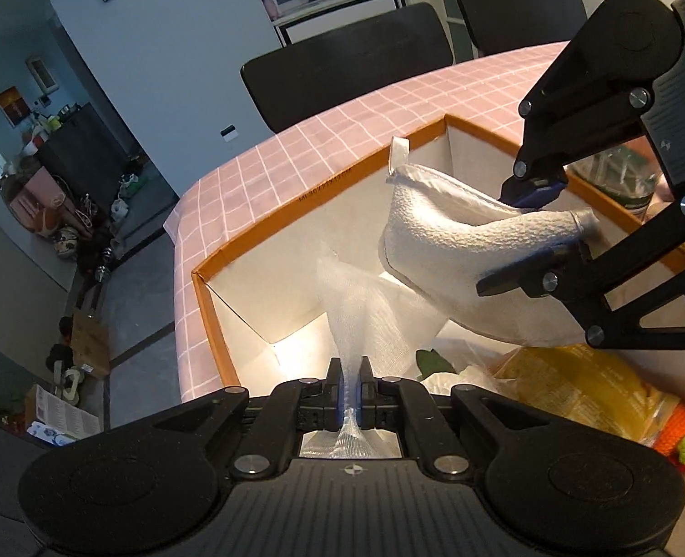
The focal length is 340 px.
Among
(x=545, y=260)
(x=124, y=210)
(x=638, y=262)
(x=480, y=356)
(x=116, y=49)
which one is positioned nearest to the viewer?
(x=638, y=262)

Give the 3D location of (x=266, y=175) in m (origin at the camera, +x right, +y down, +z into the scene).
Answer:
(-0.108, -0.146, 0.462)

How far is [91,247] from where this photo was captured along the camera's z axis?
1936 millimetres

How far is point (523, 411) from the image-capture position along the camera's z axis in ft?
0.249

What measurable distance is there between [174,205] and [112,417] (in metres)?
1.434

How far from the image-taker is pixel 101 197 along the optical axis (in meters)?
2.212

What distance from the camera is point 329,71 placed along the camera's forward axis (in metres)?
0.544

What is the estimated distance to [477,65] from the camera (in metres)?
0.514

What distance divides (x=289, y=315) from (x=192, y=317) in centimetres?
13.2

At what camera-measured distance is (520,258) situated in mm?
125

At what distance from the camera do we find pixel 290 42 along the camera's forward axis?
4.833 feet

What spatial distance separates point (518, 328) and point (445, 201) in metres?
0.076

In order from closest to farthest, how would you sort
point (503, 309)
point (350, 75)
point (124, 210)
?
point (503, 309)
point (350, 75)
point (124, 210)

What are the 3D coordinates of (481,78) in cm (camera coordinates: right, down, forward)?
(23.4, -34.4, 47.5)

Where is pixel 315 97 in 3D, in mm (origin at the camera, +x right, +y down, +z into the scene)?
(-52, -332, 559)

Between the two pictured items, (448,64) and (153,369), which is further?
(153,369)

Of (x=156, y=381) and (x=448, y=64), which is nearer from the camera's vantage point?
(x=448, y=64)

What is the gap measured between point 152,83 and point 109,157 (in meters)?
1.662

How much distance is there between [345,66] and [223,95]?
1.286 meters

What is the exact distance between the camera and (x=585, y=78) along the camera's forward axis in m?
0.082

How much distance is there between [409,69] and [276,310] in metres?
0.566

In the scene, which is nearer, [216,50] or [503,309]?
[503,309]

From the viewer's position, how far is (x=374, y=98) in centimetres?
51.6
